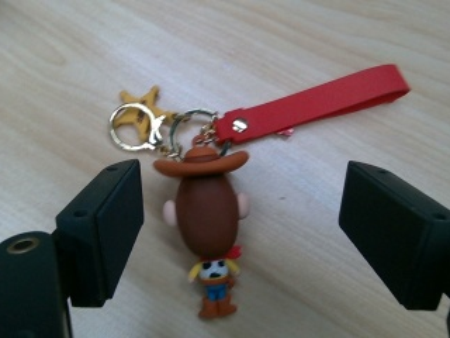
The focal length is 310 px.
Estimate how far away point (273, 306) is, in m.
0.135
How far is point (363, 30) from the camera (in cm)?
18.4
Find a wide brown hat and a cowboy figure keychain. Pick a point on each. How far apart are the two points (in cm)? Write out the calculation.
Wide brown hat: pixel (203, 164), depth ≈ 12.0 cm
Cowboy figure keychain: pixel (207, 209), depth ≈ 12.1 cm
Difference in the image plane ≈ 1.8 cm
Depth difference = 12.1 − 12.0 = 0.1 cm
Total distance = √(difference in the image plane² + depth difference²) = √(1.8² + 0.1²) = 1.8 cm
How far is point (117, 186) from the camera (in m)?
0.081
